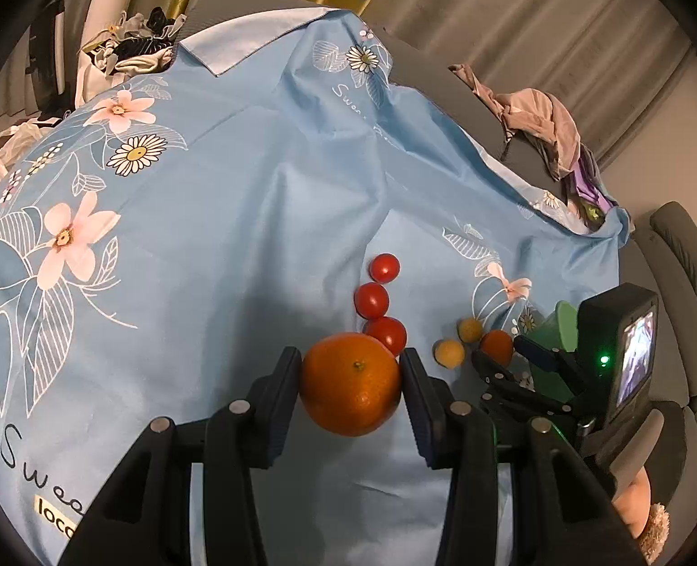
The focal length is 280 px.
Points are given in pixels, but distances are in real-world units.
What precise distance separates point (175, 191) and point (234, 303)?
0.397 feet

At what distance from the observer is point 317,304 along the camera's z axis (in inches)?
8.01

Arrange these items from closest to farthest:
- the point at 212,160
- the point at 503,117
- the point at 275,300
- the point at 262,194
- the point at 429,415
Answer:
the point at 429,415 < the point at 275,300 < the point at 262,194 < the point at 212,160 < the point at 503,117

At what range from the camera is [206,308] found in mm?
163

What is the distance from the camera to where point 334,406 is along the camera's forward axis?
0.314ft

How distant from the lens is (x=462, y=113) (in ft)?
1.538

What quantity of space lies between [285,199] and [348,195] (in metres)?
0.062

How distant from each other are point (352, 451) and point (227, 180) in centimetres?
24.6

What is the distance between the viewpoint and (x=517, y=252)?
45.3cm

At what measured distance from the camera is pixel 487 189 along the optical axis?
1.837ft

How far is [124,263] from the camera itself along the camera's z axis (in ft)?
0.476

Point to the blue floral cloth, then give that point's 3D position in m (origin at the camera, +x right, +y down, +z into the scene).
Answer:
(217, 260), at (-0.095, -0.016, 0.184)

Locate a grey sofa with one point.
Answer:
(679, 260)

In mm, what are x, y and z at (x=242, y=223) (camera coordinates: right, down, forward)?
(-87, -49, 212)

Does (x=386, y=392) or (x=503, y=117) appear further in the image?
(x=503, y=117)

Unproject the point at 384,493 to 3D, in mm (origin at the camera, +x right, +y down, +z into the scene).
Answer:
(22, 130, 133)

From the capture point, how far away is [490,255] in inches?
13.01

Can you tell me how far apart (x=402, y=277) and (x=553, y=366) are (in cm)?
17.0
